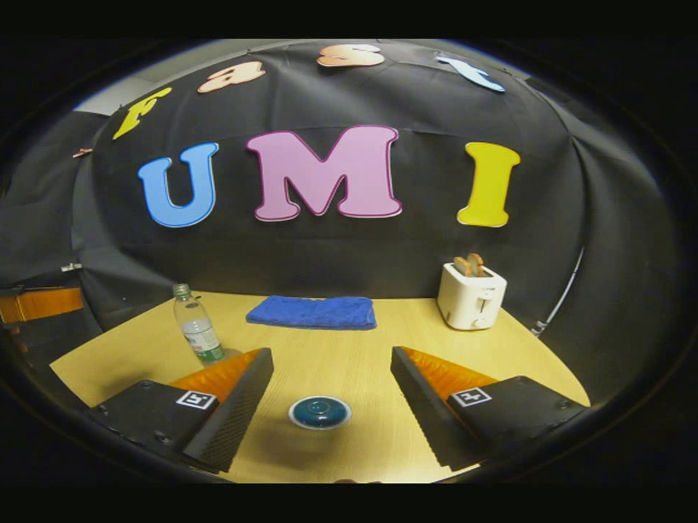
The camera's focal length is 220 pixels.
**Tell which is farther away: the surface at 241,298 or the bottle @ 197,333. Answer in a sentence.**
I'd go with the surface at 241,298.

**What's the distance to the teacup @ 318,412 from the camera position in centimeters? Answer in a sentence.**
It's about 25.4 cm away.

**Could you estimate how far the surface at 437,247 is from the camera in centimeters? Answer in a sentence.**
It's about 58.9 cm away.

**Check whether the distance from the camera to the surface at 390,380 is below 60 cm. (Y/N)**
Y

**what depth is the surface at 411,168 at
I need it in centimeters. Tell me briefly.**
48.8 cm.

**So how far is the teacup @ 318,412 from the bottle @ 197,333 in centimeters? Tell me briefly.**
Estimated: 25.0 cm.

